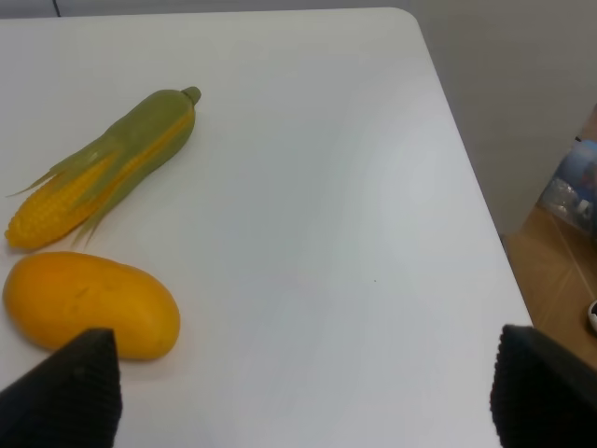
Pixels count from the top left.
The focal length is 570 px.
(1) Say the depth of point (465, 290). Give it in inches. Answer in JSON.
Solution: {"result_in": 17.0}
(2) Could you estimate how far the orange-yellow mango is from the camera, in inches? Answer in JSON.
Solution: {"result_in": 13.9}
